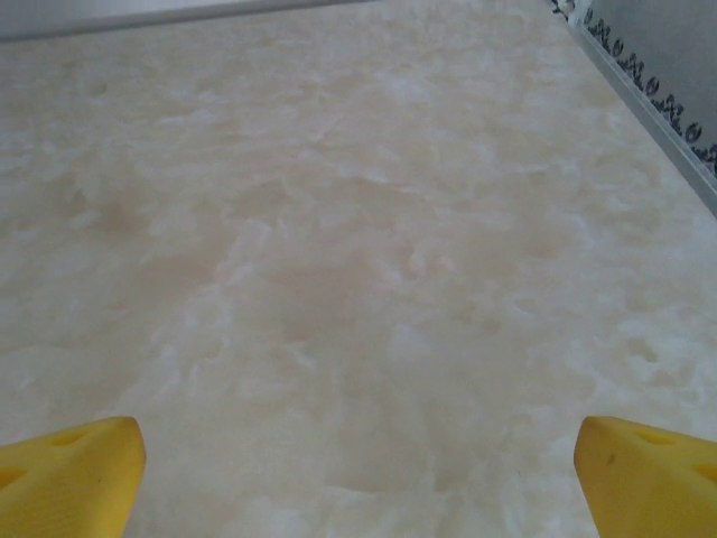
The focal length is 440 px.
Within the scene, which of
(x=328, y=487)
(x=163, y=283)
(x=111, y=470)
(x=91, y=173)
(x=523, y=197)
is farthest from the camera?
(x=91, y=173)

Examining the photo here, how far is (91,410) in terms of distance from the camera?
0.20 m

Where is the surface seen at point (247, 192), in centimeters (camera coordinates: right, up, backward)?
(-6.8, 4.9, -26.7)

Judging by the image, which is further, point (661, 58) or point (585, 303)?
point (661, 58)

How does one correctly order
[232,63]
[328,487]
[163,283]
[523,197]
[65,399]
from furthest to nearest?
1. [232,63]
2. [523,197]
3. [163,283]
4. [65,399]
5. [328,487]

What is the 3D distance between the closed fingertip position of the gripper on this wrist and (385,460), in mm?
99

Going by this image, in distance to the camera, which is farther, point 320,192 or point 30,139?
point 30,139

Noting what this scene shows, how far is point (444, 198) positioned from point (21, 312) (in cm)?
23.6

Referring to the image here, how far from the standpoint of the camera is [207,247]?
0.804 ft

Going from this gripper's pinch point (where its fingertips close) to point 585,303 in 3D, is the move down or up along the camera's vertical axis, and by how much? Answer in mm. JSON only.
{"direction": "up", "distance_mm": 21}

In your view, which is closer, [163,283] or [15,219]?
[163,283]

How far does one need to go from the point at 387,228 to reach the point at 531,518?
0.503ft

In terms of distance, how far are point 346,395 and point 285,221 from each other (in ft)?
0.35

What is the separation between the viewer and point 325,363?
0.21 metres

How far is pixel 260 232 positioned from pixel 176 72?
18.1cm

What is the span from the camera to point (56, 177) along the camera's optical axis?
0.28m

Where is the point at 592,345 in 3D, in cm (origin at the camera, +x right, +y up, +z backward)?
(11.0, -3.4, -20.7)

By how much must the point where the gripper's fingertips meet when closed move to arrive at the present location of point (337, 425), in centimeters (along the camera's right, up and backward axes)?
(-1.0, -3.0, -9.7)

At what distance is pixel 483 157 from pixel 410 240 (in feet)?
0.27

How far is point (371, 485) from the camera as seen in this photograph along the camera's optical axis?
17.7 centimetres

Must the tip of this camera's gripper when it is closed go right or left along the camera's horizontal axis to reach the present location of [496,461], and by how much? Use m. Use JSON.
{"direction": "right", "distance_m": 0.056}

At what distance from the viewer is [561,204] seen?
0.26m

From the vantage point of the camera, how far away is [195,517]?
0.566 feet

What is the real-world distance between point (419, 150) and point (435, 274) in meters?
0.09

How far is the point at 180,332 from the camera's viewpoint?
217 mm

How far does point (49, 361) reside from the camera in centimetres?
21.0

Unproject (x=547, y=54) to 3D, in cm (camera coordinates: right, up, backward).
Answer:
(14.6, 17.0, -33.8)
